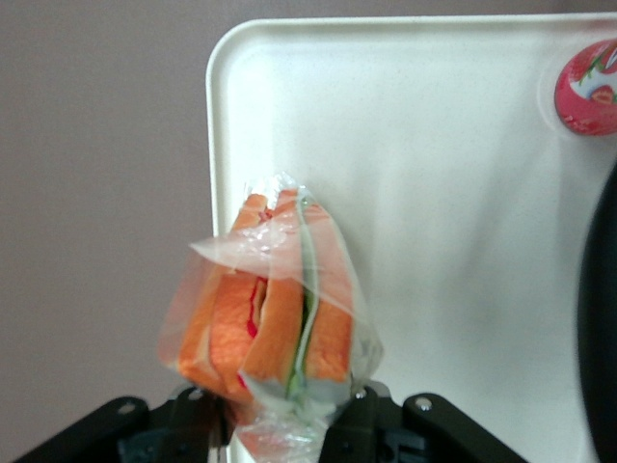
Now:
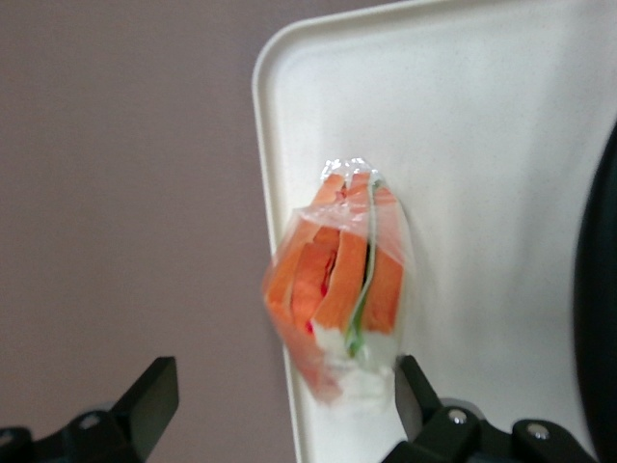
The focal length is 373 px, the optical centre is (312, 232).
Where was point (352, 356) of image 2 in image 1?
moved
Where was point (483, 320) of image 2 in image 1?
[399, 310]
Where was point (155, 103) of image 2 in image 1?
[104, 77]
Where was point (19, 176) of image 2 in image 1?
out of view
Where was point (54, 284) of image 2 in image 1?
out of view
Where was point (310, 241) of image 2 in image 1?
moved
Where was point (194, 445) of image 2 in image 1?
hidden
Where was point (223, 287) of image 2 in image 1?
[164, 266]
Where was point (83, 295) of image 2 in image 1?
[14, 264]
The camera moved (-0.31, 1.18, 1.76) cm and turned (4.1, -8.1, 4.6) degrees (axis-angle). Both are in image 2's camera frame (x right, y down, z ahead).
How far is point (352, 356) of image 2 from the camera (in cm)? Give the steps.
Same point in image 1: it moved, so can't triangulate
Depth by eye ≈ 14.7 cm
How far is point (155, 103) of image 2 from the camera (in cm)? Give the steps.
Same point in image 1: (104, 77)
Lens distortion: small
With the camera's turn undone = (104, 77) rotated by (-4.1, 8.1, -4.6) degrees = (163, 130)
Disparity in y = 130 - 103 = 27 px
Pixels from centre = 130 - 232 = -102 px
Depth = (focal length * move down - pixels from centre * move ahead) / disparity = (373 * 1.18 - (-102) * 1.76) / 27 = (440.14 - (-179.52)) / 27 = 619.66 / 27 = 23.0 cm
